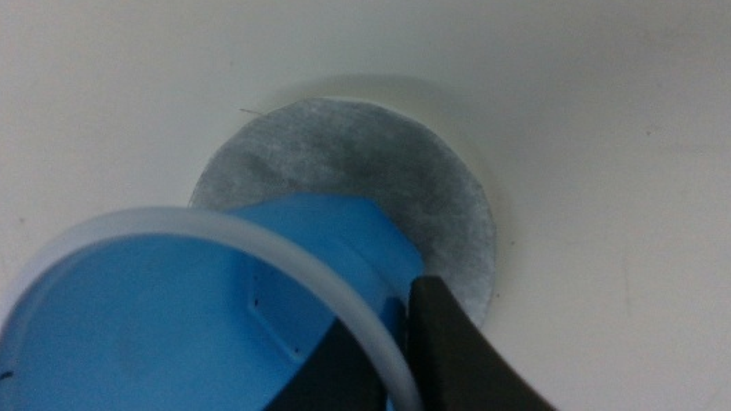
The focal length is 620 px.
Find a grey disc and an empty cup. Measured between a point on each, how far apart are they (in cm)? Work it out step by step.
Grey disc: at (377, 184), depth ≈ 17.3 cm
Empty cup: at (197, 315), depth ≈ 17.4 cm
Difference across the image ≈ 6.2 cm
Depth difference = 17.4 − 17.3 = 0.1 cm
Total distance = √(difference across the image² + depth difference²) = √(6.2² + 0.1²) = 6.2 cm
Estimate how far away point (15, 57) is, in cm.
18.8
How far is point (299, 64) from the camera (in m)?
0.177
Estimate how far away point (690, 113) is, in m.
0.164
